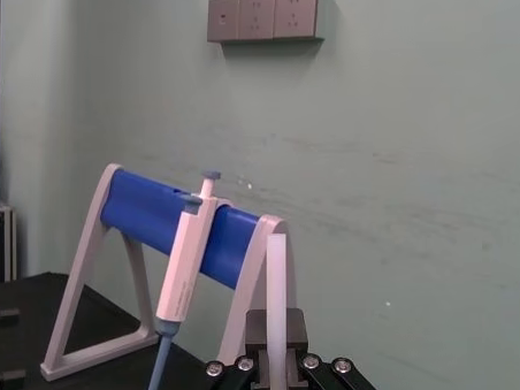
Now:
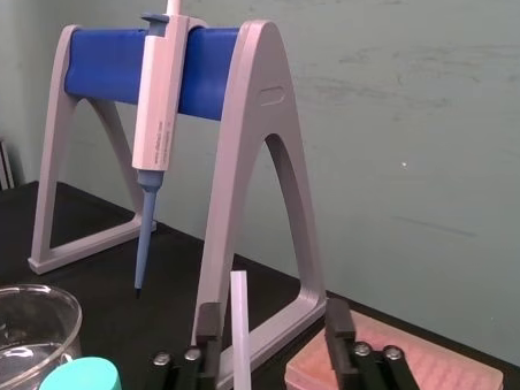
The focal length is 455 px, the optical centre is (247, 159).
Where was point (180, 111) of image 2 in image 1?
[201, 271]
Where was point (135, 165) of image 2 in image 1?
[159, 314]
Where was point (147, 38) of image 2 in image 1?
[183, 214]
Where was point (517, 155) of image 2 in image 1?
[487, 314]
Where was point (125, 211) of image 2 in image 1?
[133, 319]
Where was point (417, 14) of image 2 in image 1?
[407, 176]
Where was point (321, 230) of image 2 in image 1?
hidden
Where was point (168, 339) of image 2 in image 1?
out of view
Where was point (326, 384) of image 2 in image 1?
out of view
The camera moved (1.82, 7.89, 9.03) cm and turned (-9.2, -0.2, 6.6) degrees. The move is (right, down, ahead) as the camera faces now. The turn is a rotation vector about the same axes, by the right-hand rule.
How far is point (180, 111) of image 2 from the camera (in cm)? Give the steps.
Same point in image 1: (201, 271)
Lens distortion: small
Corrected for the turn = (201, 271) rotated by (9.2, 0.2, -6.6) degrees = (212, 200)
Disparity in y = 200 − 111 = 89 px
Pixels from centre = 200 − 159 = 41 px
Depth = (focal length × move down − pixels from centre × move ahead) / disparity = (455 × 7.89 − 41 × 9.03) / 89 = (3589.95 − 370.23) / 89 = 3219.72 / 89 = 36.2 cm
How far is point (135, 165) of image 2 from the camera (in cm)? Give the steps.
Same point in image 1: (159, 314)
Lens distortion: small
Corrected for the turn = (159, 314) rotated by (9.2, 0.2, -6.6) degrees = (178, 245)
Disparity in y = 245 − 165 = 80 px
Pixels from centre = 245 − 159 = 86 px
Depth = (focal length × move down − pixels from centre × move ahead) / disparity = (455 × 7.89 − 86 × 9.03) / 80 = (3589.95 − 776.58) / 80 = 2813.37 / 80 = 35.2 cm
